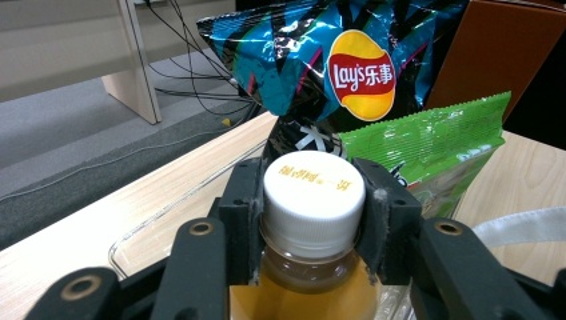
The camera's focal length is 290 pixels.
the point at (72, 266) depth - 243 mm
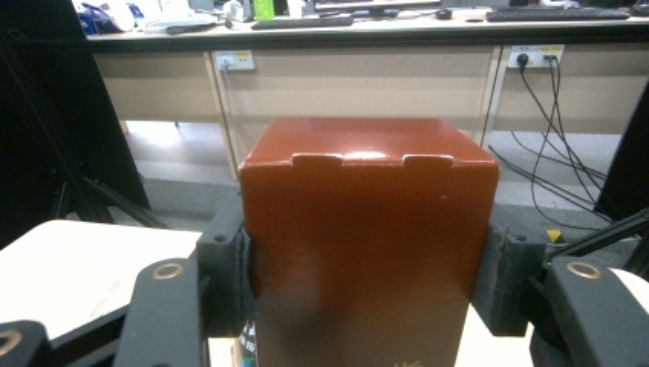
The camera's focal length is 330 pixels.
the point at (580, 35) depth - 804 mm
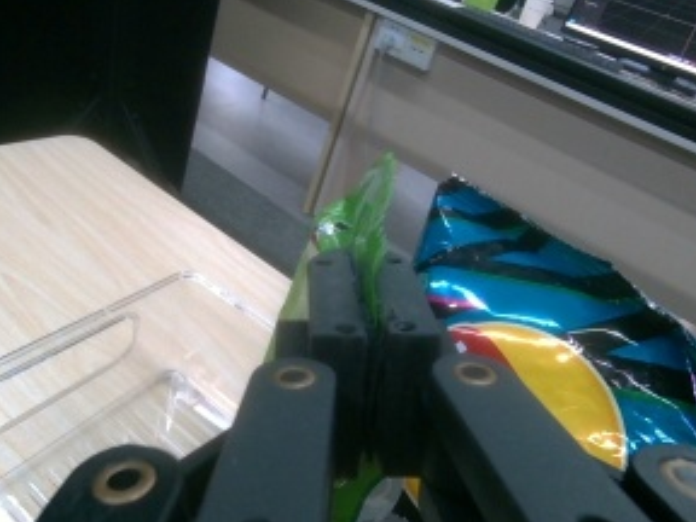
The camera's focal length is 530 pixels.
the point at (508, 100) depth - 1363 mm
